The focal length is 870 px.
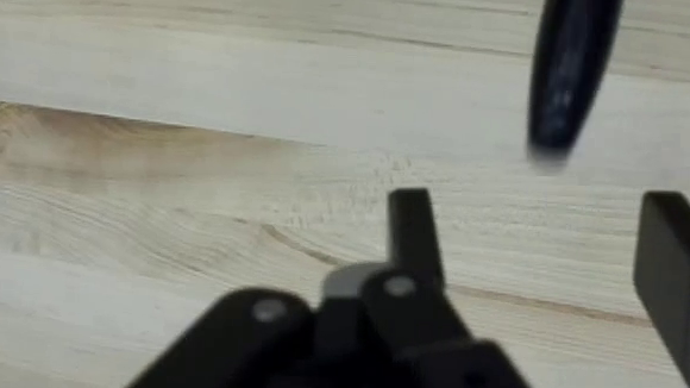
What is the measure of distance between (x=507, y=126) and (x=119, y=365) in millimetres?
260

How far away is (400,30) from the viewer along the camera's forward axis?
30.5 centimetres

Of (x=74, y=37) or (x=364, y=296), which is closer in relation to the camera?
(x=364, y=296)

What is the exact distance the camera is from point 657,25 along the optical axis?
27.3 centimetres

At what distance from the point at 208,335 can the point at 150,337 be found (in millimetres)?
343

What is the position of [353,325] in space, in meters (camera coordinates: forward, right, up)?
(0.126, 0.001, -0.019)

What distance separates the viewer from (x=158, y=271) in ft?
1.367

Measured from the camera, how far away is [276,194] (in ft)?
1.200

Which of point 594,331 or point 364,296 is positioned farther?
point 594,331

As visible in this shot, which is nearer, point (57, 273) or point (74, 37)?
point (74, 37)

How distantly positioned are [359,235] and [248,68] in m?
0.083

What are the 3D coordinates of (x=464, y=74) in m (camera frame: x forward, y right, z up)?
(0.306, 0.042, 0.042)

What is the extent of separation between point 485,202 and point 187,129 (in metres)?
0.127

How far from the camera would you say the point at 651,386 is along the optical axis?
0.351 meters

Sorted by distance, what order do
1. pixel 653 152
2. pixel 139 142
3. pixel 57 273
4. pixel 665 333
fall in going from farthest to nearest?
1. pixel 57 273
2. pixel 139 142
3. pixel 653 152
4. pixel 665 333

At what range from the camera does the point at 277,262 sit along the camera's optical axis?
38.7 cm

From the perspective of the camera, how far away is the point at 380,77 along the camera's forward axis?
31.8cm

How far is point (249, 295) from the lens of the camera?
0.121 m

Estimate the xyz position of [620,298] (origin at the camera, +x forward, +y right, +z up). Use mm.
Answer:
(334, 106, -40)

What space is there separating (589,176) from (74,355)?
297mm

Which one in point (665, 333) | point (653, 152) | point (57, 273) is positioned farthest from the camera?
point (57, 273)

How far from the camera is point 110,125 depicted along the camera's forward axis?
1.238ft

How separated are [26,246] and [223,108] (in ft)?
0.497
